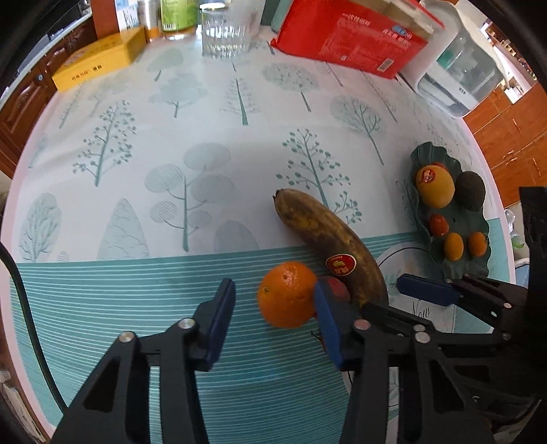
### Depth comparison between the surface at (191, 126) and the surface at (356, 147): which is farther? Answer in a sentence.
From the camera's viewpoint, the farther of the surface at (191, 126) and the surface at (356, 147) is the surface at (356, 147).

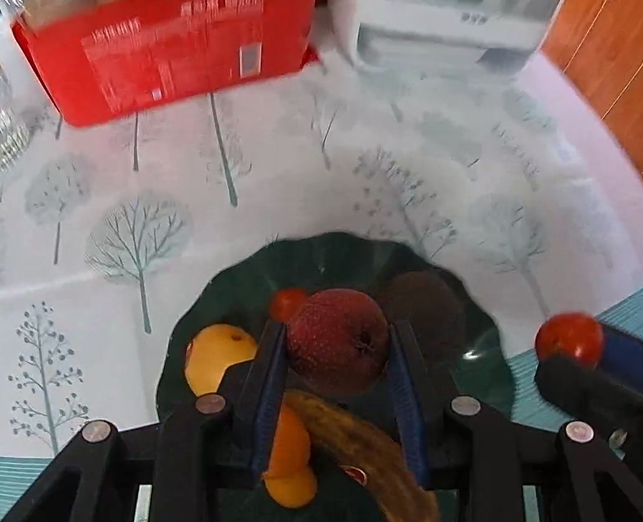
### Depth comparison between the surface at (167, 197) and the surface at (426, 514): which is farther? Answer in a sentence.
From the camera's viewpoint, the farther of the surface at (167, 197) and the surface at (426, 514) is the surface at (167, 197).

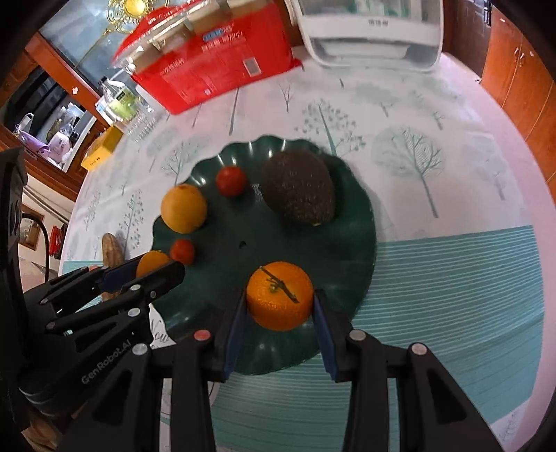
### Depth comparison between the surface at (207, 194) and the surface at (261, 362): which is farther? Answer in a sentence.
From the camera's viewpoint, the farther of the surface at (207, 194) and the surface at (261, 362) is the surface at (207, 194).

